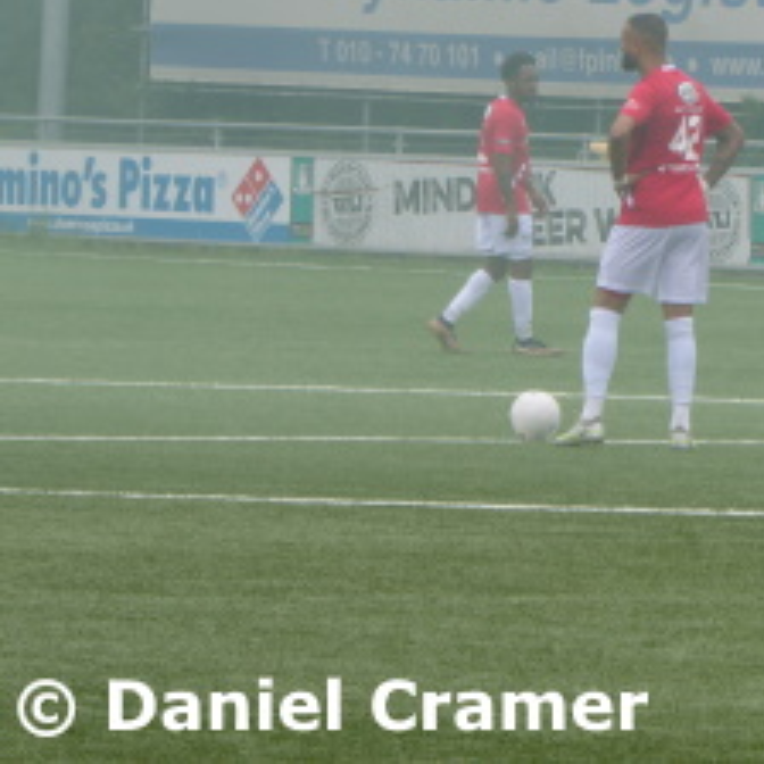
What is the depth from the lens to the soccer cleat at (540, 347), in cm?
8240.0
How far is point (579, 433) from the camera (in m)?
62.150
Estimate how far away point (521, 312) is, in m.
83.138
